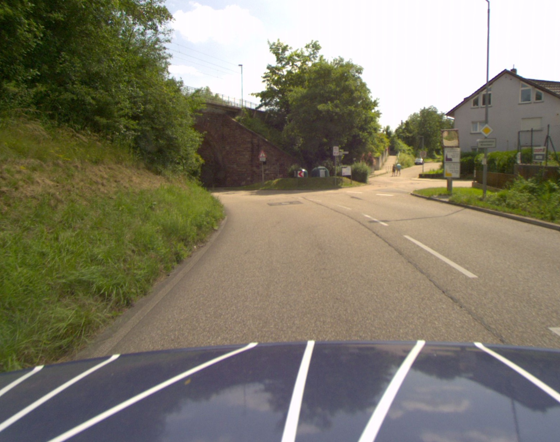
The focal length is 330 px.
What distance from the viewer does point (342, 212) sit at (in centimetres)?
1279

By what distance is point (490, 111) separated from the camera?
31.5 m

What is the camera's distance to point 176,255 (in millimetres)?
6255

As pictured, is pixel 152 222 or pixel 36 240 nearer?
pixel 36 240

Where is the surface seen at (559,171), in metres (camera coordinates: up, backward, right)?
(1.48, -9.01, 8.58)

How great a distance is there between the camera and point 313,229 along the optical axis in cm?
986

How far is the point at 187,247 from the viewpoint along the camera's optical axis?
7.03 m

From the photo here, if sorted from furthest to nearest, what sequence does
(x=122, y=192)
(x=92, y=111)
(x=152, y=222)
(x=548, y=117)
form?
(x=548, y=117)
(x=92, y=111)
(x=122, y=192)
(x=152, y=222)

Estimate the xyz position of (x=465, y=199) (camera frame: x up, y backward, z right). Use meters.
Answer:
(0.85, -11.83, 7.17)

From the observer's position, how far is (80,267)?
14.4 feet

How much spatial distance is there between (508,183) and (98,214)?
42.8 feet

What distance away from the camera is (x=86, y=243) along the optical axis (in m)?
5.10

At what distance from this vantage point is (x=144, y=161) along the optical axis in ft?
40.8

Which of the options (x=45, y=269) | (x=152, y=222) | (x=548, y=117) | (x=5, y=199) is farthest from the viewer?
(x=548, y=117)

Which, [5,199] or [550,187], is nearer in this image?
[5,199]

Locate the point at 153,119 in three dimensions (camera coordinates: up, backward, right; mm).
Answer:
(3797, -12140, -4598)

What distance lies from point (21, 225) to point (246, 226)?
6801 millimetres

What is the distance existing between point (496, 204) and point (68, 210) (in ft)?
39.7

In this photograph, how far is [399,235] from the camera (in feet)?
25.3

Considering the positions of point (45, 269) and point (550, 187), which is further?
point (550, 187)

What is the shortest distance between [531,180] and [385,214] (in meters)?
5.03

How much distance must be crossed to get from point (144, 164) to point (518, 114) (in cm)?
3529

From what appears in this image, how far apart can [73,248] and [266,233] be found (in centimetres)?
533
